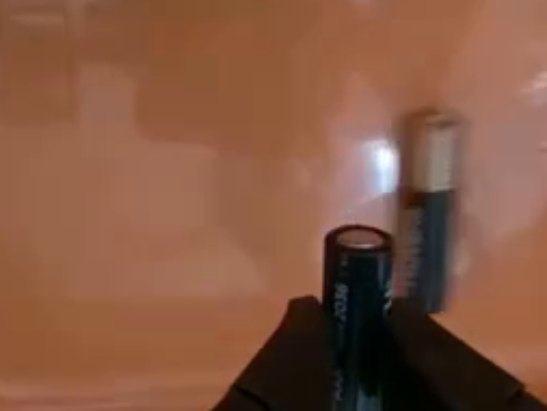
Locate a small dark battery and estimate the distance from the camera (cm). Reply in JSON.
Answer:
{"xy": [353, 349], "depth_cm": 9.5}

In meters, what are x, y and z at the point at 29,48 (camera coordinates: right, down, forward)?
(-0.044, -0.028, 0.125)

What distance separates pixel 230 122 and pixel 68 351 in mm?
64

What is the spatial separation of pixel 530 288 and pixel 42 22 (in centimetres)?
11.7

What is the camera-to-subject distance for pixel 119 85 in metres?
0.130

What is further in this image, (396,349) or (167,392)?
(167,392)

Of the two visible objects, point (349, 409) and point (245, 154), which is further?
point (245, 154)

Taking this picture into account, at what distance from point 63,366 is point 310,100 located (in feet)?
0.266

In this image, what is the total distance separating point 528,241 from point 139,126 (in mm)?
87

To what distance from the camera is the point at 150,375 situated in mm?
160

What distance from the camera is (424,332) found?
0.297 ft

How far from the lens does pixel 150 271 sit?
0.147m

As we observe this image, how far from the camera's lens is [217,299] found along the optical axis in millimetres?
152

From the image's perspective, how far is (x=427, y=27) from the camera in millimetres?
130

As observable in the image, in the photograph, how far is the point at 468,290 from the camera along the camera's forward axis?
157mm

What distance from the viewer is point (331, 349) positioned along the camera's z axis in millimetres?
87

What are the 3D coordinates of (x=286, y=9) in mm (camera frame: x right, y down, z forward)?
(2, -35, 126)

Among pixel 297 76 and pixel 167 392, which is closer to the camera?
pixel 297 76
